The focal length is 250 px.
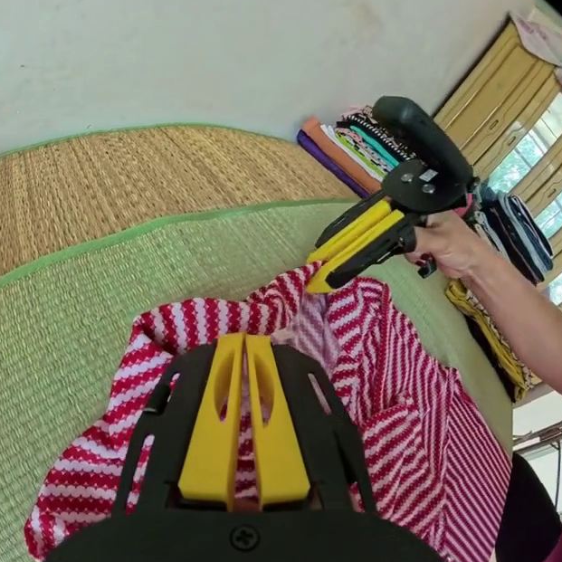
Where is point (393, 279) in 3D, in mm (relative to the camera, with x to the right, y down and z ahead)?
(285, -15, 627)

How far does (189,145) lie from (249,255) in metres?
0.367

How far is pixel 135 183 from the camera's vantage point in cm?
38.1

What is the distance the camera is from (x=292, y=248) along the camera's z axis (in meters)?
0.471

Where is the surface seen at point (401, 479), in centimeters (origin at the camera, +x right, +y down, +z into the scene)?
(18.3, 26.0, 26.3)

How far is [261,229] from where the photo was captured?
460 mm

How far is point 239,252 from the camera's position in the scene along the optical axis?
1.285ft

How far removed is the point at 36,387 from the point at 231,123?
85.0cm

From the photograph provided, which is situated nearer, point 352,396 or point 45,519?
point 45,519

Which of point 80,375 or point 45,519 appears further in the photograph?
point 80,375

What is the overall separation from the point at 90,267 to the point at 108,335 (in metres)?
0.097

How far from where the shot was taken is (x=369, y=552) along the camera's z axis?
0.107 feet

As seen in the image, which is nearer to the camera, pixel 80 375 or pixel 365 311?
pixel 80 375

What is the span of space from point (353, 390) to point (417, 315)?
380 mm

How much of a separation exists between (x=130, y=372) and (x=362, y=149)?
1014 mm

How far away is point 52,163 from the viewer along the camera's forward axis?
32.9 centimetres

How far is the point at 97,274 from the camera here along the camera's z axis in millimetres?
251

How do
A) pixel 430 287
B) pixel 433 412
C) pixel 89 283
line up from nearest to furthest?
1. pixel 89 283
2. pixel 433 412
3. pixel 430 287

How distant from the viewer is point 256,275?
379mm

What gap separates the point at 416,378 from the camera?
41.9 cm

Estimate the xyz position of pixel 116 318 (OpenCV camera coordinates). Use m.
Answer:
(-0.175, 0.032, 0.233)

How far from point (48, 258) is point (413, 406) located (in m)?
0.572

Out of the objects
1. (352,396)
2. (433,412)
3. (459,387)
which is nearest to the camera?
(352,396)
